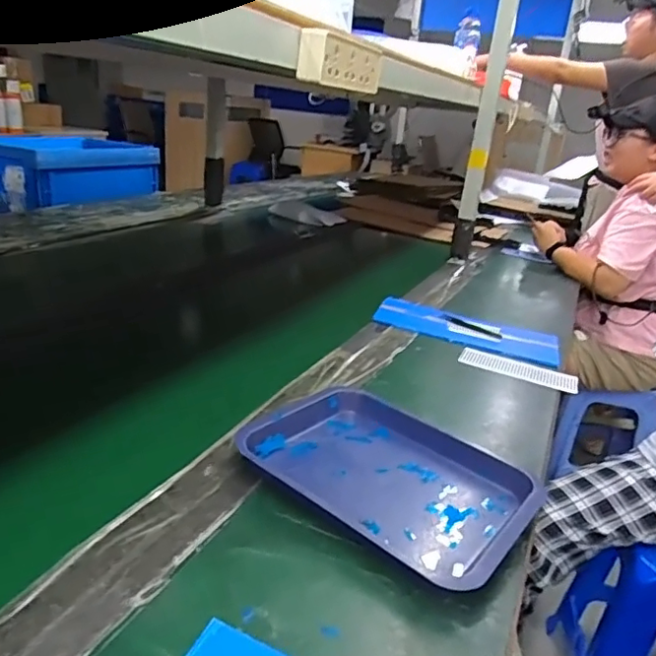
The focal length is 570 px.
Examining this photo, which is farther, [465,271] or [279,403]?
[465,271]

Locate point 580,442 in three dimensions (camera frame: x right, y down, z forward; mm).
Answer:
(994, 452, 2244)

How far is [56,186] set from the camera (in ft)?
7.619

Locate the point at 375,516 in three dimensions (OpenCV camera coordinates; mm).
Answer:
(46, 184, 555)

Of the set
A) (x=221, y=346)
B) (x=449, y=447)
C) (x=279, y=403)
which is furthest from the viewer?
(x=221, y=346)

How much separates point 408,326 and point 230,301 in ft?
4.361

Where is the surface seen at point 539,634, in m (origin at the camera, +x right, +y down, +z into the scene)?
(0.503, 0.731, 1.357)

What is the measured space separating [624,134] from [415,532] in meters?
1.429

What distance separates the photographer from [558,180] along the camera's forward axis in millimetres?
2635

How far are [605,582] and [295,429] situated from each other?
3.288 ft

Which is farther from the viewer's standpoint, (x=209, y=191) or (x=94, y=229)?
(x=209, y=191)

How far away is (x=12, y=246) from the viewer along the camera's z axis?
1351mm

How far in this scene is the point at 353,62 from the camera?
26.44 inches

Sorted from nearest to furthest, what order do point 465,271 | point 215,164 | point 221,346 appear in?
point 465,271, point 215,164, point 221,346

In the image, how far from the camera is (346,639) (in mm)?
438

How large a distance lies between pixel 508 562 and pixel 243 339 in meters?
1.981

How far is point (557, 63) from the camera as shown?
6.336 feet

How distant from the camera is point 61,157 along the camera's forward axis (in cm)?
236.9

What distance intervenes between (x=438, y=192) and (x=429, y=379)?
177.7cm

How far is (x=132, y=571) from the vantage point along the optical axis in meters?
0.466

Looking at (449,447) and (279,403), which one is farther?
(279,403)

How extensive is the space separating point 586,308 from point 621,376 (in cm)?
21.2

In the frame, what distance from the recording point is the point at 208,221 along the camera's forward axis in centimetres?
184.1
